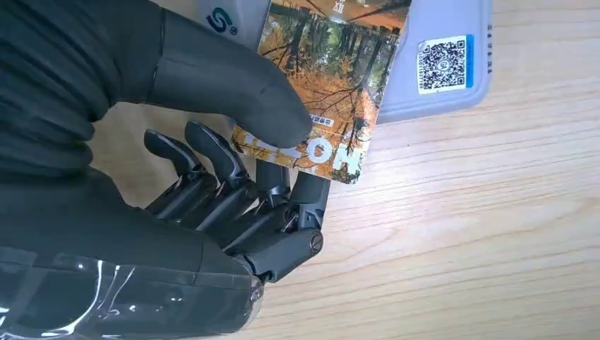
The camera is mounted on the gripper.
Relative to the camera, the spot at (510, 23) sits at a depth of 6.1 inches.
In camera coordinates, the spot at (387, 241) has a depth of 7.5 inches.
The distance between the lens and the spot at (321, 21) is 4.9 inches.
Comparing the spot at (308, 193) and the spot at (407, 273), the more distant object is the spot at (407, 273).
